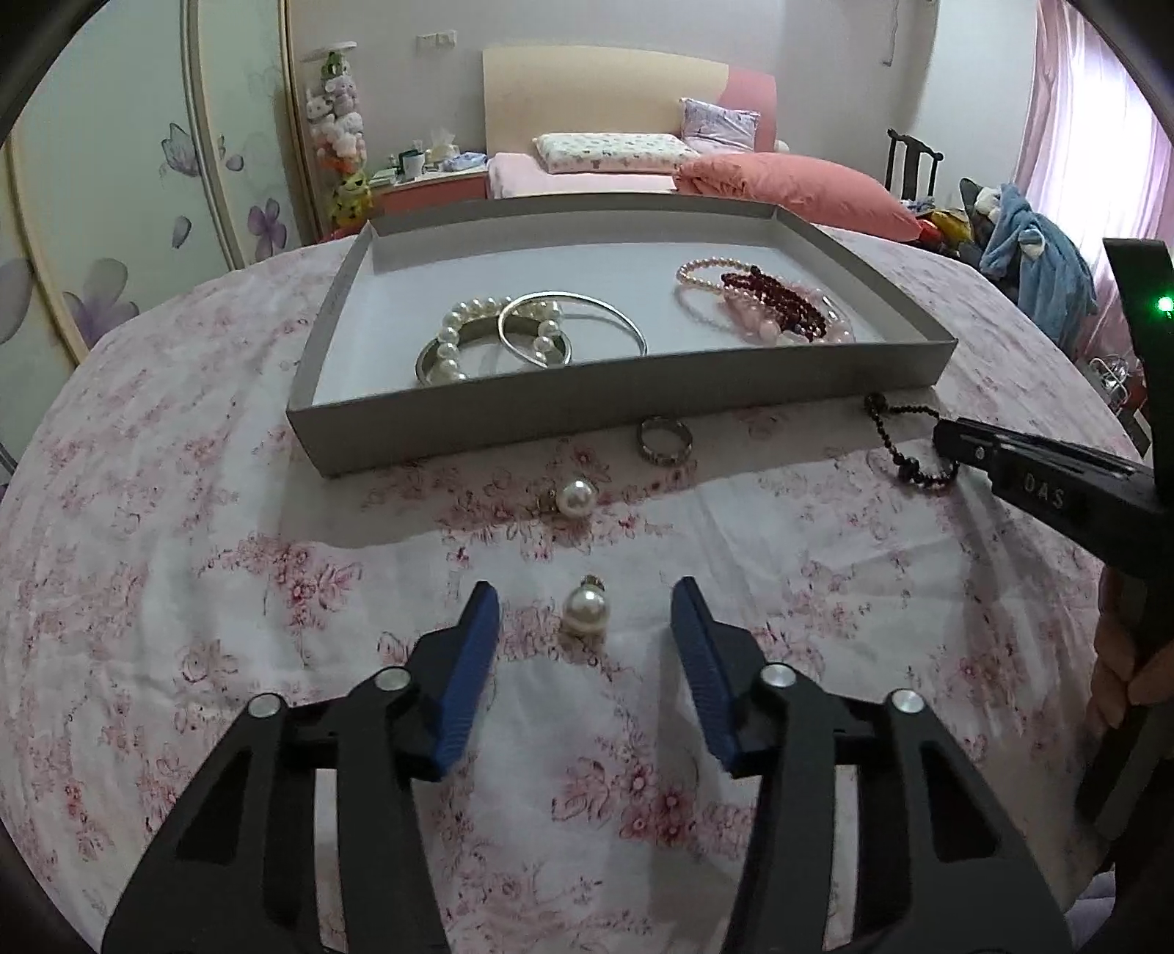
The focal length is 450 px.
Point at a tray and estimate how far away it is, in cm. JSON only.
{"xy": [360, 412], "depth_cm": 13.6}
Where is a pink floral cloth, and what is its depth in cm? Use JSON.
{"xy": [960, 610], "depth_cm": 12.4}
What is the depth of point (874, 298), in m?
0.244
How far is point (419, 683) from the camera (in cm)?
7.3
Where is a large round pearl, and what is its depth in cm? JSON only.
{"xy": [585, 610], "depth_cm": 12.3}
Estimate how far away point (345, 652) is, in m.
0.114
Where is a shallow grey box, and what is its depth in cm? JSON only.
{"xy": [483, 412], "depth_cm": 15.1}
